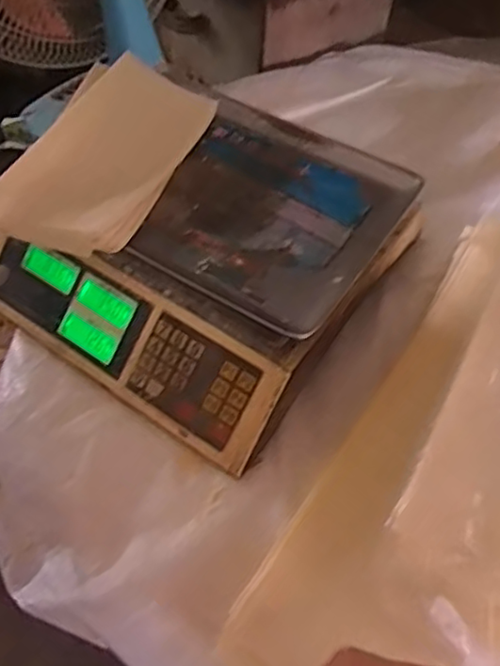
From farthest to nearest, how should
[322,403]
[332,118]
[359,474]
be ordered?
[332,118] > [322,403] > [359,474]

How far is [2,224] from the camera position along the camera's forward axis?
0.513m

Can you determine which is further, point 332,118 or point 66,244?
point 332,118

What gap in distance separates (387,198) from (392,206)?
1.2cm

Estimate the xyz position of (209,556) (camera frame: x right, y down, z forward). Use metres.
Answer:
(-0.030, 0.164, 0.471)

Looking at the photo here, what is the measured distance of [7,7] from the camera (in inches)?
31.80

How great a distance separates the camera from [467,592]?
1.158 ft

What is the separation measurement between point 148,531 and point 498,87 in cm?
69.9

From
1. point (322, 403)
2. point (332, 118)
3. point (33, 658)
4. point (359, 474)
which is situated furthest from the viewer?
point (33, 658)

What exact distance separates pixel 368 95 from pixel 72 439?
1.962ft

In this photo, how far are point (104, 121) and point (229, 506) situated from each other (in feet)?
1.160

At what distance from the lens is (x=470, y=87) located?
0.809 meters

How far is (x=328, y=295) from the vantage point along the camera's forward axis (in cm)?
50.8

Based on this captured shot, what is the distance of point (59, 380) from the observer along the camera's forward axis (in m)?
0.565

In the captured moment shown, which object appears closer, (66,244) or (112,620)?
(112,620)

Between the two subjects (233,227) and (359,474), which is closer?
(359,474)

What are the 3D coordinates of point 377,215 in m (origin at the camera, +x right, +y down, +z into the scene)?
(0.116, -0.107, 0.561)

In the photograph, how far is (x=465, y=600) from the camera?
35.2cm

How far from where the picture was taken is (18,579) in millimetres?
507

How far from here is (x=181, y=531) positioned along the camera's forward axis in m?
0.493

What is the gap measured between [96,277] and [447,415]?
0.326 metres

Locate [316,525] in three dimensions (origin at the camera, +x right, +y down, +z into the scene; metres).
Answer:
(0.050, 0.142, 0.470)

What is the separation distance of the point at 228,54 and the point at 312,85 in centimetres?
19.7
